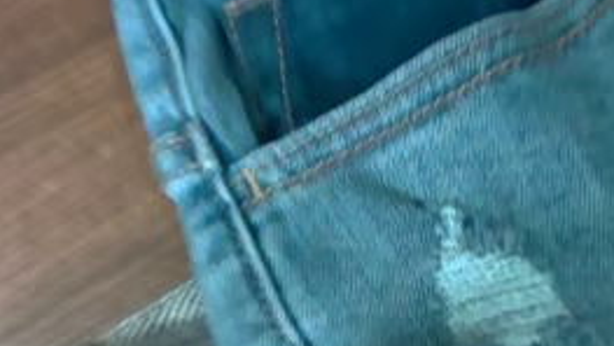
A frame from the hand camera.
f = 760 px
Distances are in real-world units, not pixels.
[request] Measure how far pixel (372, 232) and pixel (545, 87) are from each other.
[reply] 1.5 in.
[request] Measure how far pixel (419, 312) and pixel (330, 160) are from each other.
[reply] 1.3 in.
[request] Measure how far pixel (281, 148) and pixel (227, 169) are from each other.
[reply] 0.5 in.
